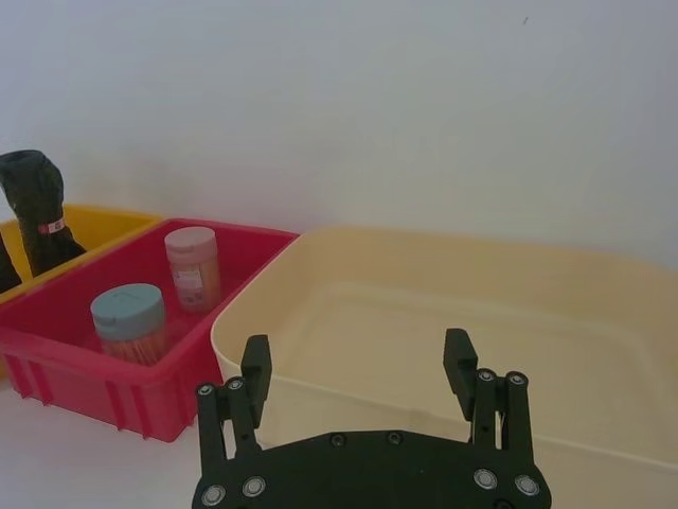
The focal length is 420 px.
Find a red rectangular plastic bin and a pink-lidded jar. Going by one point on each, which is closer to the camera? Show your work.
Red rectangular plastic bin: at (50, 345), depth: about 28.5 cm
Pink-lidded jar: at (189, 246), depth: about 40.2 cm
Compare the depths: 28.5 < 40.2
Closer to the camera: red rectangular plastic bin
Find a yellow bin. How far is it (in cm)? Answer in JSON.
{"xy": [100, 228], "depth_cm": 53.1}
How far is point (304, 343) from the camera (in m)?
0.397
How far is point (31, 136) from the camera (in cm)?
53.3
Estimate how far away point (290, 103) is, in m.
0.434
